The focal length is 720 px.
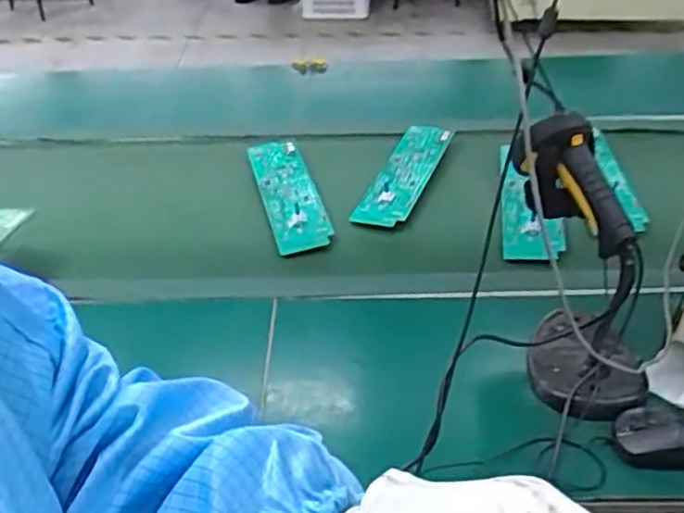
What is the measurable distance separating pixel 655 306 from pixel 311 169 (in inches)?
22.84

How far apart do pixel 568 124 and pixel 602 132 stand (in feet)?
1.88

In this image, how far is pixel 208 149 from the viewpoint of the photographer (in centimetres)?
127.8

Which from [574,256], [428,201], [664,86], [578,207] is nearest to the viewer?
[578,207]

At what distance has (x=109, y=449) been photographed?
0.950 ft

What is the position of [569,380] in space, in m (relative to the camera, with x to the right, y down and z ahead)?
(0.251, 0.136, 0.798)

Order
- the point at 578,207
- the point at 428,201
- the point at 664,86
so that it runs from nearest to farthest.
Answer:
the point at 578,207 < the point at 428,201 < the point at 664,86

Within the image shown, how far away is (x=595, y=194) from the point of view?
72.6 cm

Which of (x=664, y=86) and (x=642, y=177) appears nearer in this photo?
(x=642, y=177)

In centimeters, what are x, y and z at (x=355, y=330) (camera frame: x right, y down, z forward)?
(1.7, 9.6, 94.2)

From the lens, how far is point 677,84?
1441 millimetres

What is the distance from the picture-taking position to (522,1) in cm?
79.0

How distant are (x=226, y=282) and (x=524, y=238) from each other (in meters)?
0.42

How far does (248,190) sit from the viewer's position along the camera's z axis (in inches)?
45.69

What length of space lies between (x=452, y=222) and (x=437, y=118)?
433mm

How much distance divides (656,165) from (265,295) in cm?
71.3

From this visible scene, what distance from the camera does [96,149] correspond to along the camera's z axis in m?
1.31

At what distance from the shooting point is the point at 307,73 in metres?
1.63

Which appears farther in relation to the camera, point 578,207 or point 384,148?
point 384,148

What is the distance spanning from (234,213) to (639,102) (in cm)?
90.7

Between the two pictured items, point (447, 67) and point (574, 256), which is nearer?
point (574, 256)

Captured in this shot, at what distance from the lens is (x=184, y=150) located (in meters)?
1.29

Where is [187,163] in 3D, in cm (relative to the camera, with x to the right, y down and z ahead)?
(-26.9, -16.2, 126.1)
